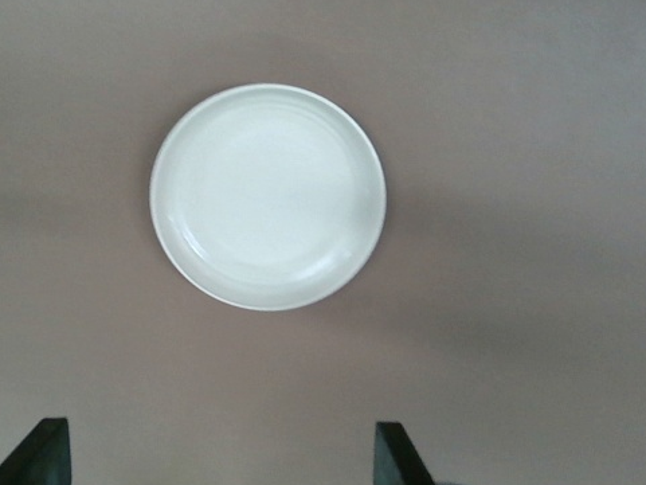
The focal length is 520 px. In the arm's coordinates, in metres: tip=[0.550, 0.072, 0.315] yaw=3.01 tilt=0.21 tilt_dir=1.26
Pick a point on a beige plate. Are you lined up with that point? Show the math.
Beige plate: pixel (267, 196)
Where the gripper would land: (258, 199)
Error right in the image ≈ 0.009 m
Error up in the image ≈ 0.002 m
Image right, in the arm's axes = (cos(yaw), sin(yaw)) = (cos(3.01), sin(3.01)) = (-0.991, 0.131)
Image up, in the arm's axes = (-sin(yaw), cos(yaw)) = (-0.131, -0.991)
Move = error right * image right + error up * image up = 0.009 * (-0.991, 0.131) + 0.002 * (-0.131, -0.991) = (-0.009, -0.001) m
Target = tip + move = (0.550, 0.072) + (-0.009, -0.001) = (0.541, 0.071) m
Length of the move = sqrt((-0.009)^2 + (-0.001)^2) = 0.009 m
Lined up (within 0.02 m)? 0.009 < 0.02, so yes
